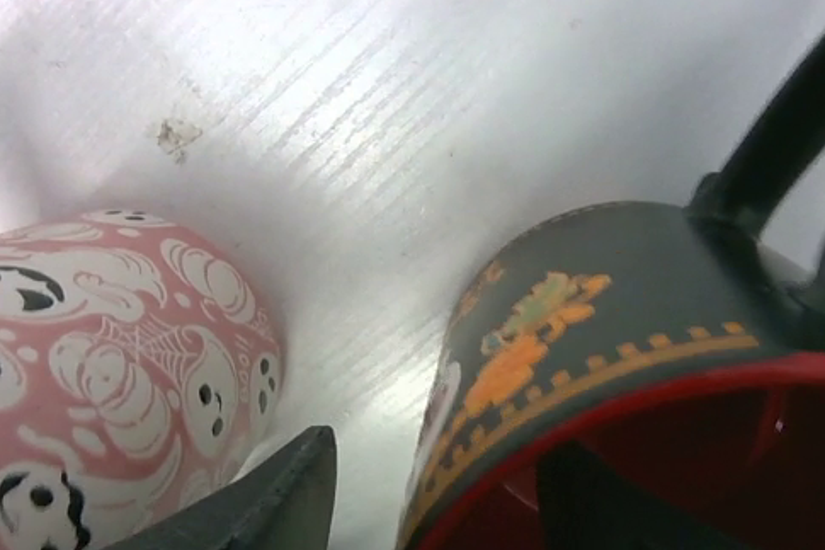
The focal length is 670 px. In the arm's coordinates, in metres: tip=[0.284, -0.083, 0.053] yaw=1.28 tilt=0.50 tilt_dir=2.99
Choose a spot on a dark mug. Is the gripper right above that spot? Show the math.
Dark mug: at (798, 412)
Where the gripper would land: (435, 444)
Error right in the picture ~ 0.094 m
Error up in the picture ~ -0.006 m, ignoring height (the point only appears above the landing spot because of the viewpoint)
Picture right, in the arm's axes = (cos(yaw), sin(yaw)) = (cos(1.28), sin(1.28)) = (0.287, 0.958)
Picture up, in the arm's axes = (-sin(yaw), cos(yaw)) = (-0.958, 0.287)
Move = error right * picture right + error up * picture up = 0.094 * (0.287, 0.958) + (-0.006) * (-0.958, 0.287) = (0.033, 0.088) m
Goal = tip + move = (0.284, -0.083) + (0.033, 0.088) = (0.317, 0.005) m
Distance to move = sqrt(0.033**2 + 0.088**2) = 0.094 m
Lined up (within 0.02 m)? 0.094 >= 0.02, so no
